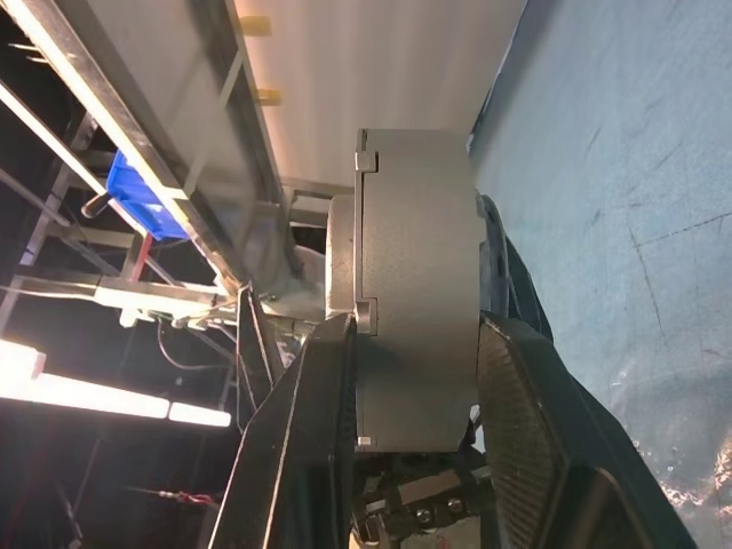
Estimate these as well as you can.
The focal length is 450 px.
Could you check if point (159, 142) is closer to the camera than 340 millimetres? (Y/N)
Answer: N
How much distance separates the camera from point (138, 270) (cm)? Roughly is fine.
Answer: about 87 centimetres
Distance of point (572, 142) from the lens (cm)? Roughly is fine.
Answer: about 34 centimetres
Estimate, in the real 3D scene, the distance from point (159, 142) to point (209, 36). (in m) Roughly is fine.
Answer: about 0.19 metres
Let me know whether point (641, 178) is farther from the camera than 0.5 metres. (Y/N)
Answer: N
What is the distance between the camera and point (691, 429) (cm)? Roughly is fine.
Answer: about 18 centimetres
